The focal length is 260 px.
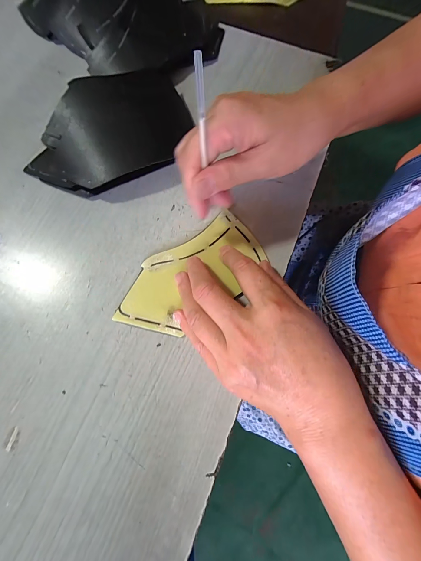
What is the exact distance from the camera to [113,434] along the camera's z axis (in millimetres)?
203

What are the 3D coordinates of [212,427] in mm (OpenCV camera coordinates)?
(2, 114, 205)

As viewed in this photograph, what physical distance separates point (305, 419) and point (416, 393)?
0.069 meters

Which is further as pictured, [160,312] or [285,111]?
[160,312]

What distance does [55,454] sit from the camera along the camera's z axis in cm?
19.9

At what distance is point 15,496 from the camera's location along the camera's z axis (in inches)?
7.48

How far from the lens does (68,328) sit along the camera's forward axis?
225 mm

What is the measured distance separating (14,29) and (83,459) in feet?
1.721

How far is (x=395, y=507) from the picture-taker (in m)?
0.166

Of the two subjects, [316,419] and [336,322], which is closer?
[316,419]

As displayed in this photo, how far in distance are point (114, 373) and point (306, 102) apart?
0.824 feet

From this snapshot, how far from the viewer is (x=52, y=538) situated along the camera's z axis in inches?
7.22

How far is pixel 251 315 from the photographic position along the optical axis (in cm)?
17.9

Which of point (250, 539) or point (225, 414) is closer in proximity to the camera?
point (225, 414)

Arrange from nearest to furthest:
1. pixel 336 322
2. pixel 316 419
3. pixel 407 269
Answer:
pixel 316 419
pixel 407 269
pixel 336 322

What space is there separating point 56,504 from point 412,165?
1.259ft

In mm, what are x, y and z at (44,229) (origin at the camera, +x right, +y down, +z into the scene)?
(-159, -49, 253)

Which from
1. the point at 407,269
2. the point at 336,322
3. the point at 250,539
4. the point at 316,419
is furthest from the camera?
the point at 250,539

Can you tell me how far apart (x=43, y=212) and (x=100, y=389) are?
0.584ft

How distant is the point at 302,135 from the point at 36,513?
1.073ft

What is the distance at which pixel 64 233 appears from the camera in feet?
0.823

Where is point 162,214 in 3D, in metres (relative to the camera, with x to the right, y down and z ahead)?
(-0.048, -0.066, 0.262)

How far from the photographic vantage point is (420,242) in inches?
7.48
